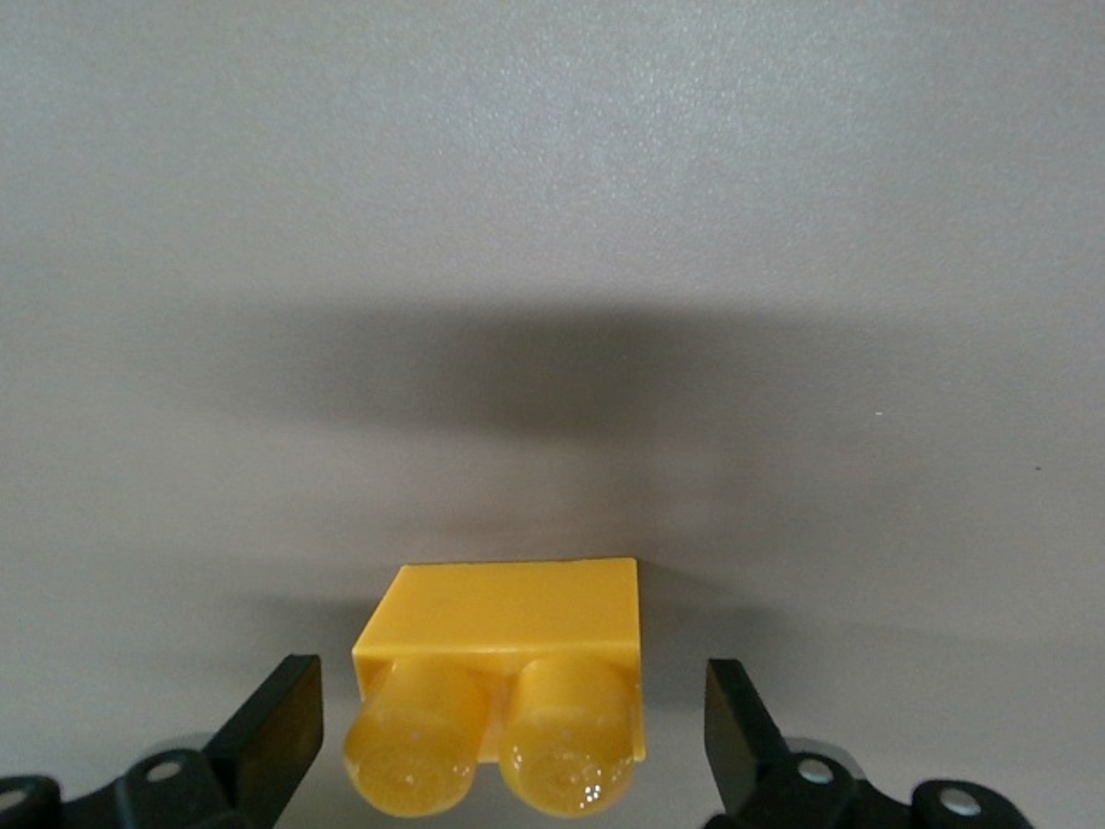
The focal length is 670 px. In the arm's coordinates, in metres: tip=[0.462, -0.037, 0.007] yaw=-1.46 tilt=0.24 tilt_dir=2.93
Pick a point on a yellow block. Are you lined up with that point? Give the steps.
Yellow block: at (489, 664)
Spot straight below the gripper: (515, 675)
Offset right in the image ≈ -0.003 m
Offset up in the image ≈ 0.019 m
Image right, in the arm's axes = (cos(yaw), sin(yaw)) = (cos(-1.46), sin(-1.46)) = (0.111, -0.994)
Image up, in the arm's axes = (-sin(yaw), cos(yaw)) = (0.994, 0.111)
Move = offset right × image right + offset up × image up = -0.003 × (0.111, -0.994) + 0.019 × (0.994, 0.111) = (0.019, 0.005) m
Target = tip + move = (0.462, -0.037) + (0.019, 0.005) = (0.481, -0.032) m
Distance to move = √(0.019² + 0.005²) = 0.01965 m
Lined up (within 0.02 m)? 0.01965 < 0.02, so yes
